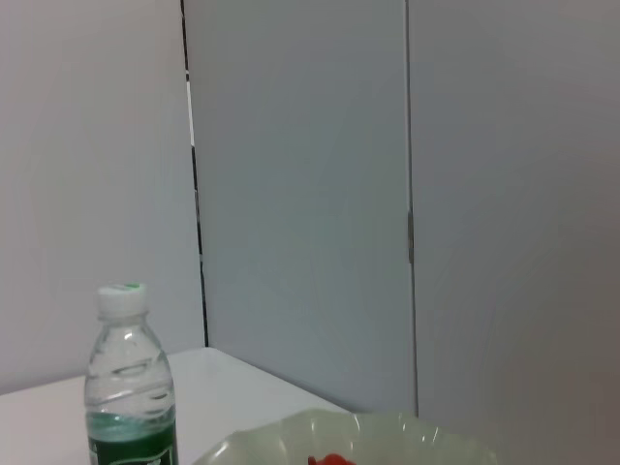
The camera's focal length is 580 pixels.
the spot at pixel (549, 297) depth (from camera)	43.8 centimeters.
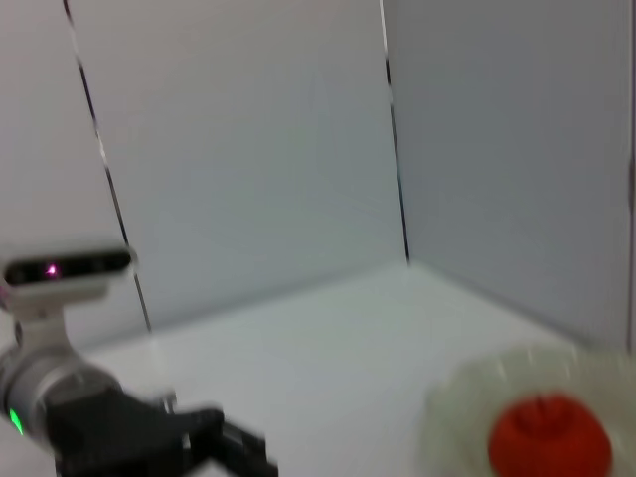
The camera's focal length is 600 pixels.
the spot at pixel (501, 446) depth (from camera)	45.1 centimeters.
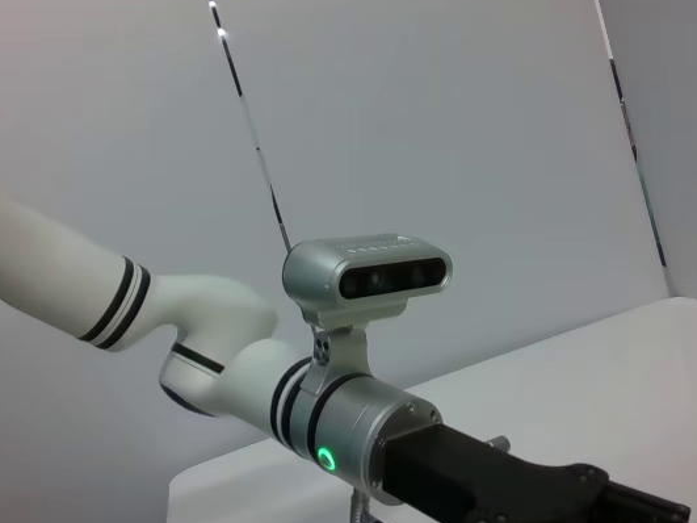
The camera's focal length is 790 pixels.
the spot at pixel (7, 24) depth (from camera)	80.1 centimeters.
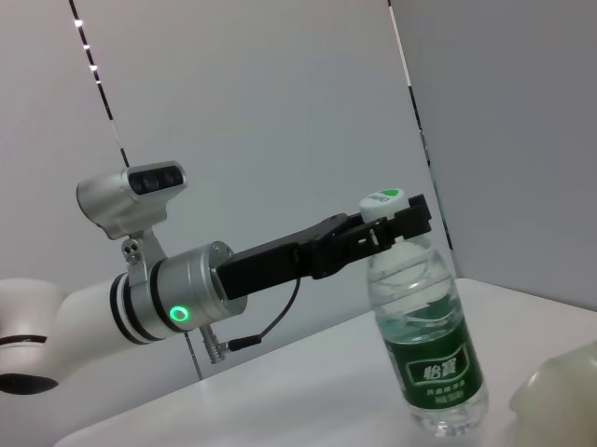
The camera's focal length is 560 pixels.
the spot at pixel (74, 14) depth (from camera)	69.4 centimeters.
